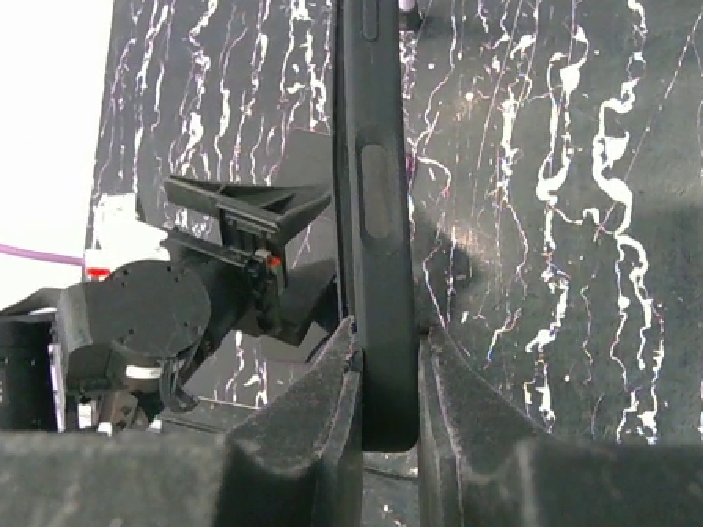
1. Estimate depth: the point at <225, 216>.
Roughly 16.4 inches
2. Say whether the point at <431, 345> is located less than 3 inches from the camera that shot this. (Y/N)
N
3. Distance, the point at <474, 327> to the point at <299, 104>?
Roughly 11.2 inches
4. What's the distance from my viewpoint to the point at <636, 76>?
Roughly 14.7 inches
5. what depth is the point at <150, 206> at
Roughly 29.5 inches
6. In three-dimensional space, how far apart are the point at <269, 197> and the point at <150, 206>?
Roughly 14.1 inches
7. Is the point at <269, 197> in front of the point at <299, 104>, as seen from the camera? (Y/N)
Y
